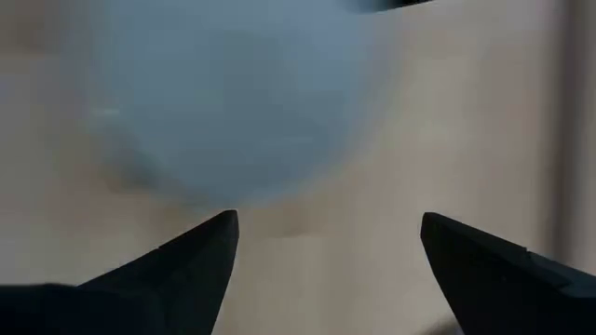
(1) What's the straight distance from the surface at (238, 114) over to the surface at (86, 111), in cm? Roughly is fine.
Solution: 8
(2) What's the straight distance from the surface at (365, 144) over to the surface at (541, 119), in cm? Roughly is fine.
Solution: 28
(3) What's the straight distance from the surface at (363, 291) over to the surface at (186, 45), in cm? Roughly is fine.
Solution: 23
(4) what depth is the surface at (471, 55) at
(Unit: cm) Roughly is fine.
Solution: 30
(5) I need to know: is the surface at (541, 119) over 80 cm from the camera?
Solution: No.
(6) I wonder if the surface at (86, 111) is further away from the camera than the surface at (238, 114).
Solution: No.
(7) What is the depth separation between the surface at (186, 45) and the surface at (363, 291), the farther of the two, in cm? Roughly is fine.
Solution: 7
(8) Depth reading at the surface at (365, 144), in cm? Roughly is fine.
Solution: 25
